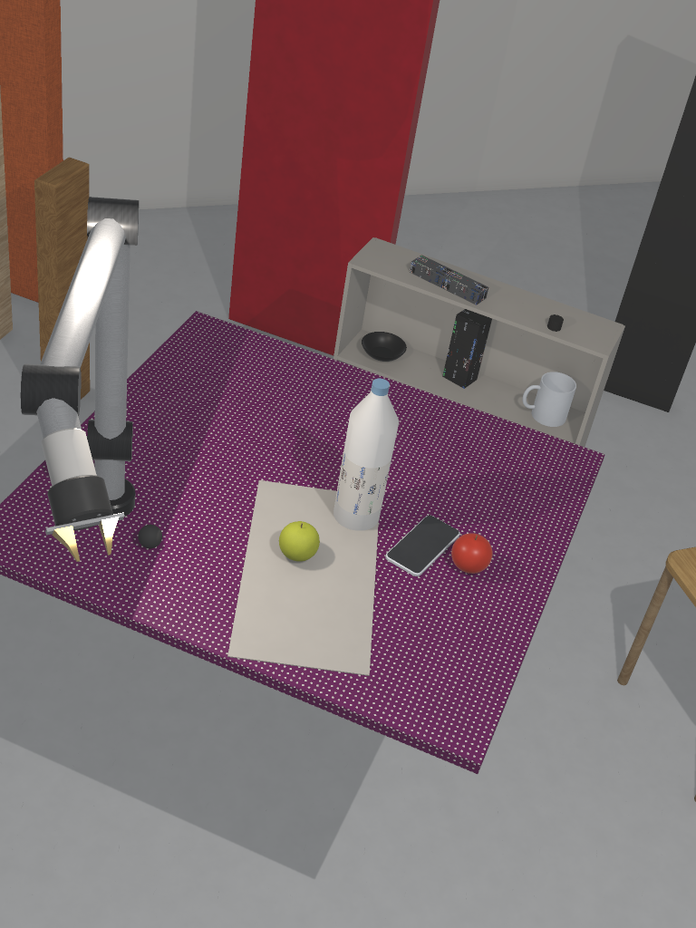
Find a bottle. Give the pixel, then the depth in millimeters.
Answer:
(366,459), 2161 millimeters

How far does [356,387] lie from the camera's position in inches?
103.17

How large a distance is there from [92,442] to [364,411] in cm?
47.5

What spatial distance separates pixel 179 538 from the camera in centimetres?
219.5

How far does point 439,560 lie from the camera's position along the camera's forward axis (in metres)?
2.24

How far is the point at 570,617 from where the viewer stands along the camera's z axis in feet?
11.09

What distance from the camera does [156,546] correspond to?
215.2 cm

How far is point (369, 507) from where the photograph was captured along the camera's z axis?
223.7 centimetres

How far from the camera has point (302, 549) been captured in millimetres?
2146

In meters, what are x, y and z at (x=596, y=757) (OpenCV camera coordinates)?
(0.619, 0.730, 3.022)

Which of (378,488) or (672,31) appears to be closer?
(378,488)

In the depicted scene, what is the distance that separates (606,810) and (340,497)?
1192 mm

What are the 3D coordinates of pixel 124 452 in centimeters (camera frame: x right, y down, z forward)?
(-39.0, -2.0, 211.8)

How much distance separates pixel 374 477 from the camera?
219.0cm

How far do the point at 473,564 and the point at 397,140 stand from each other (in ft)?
6.09

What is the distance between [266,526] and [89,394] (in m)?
1.77

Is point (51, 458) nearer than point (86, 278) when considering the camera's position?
Yes

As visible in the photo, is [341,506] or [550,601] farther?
[550,601]
